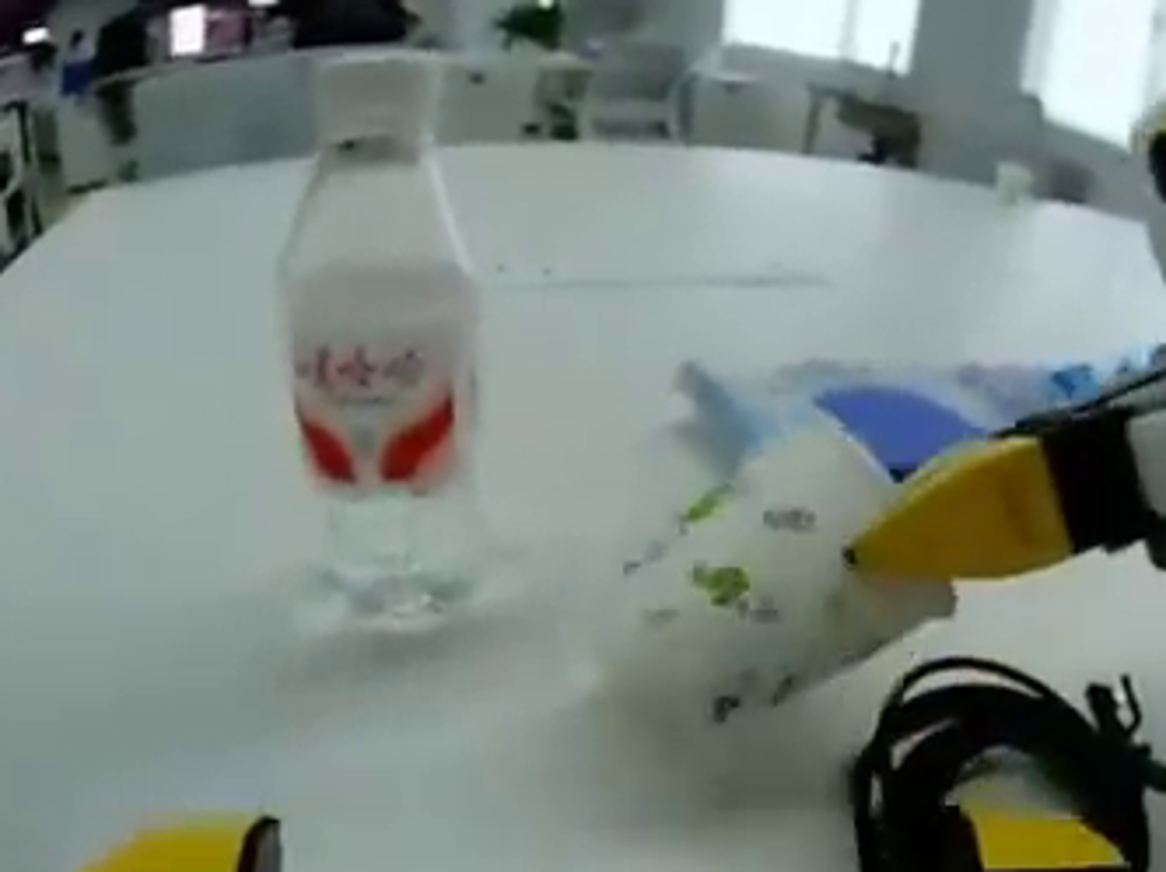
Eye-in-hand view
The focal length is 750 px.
Q1. Using the red-and-white label as the anchor, say whether the paper cup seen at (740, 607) is right or left of it in the image. Format: JSON
A1. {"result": "right"}

Q2. Using the paper cup as the origin, is the red-and-white label up or down along the image's vertical axis? Format: JSON
A2. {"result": "up"}

Q3. In terms of width, is the red-and-white label smaller than 2 cm? Format: JSON
A3. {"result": false}

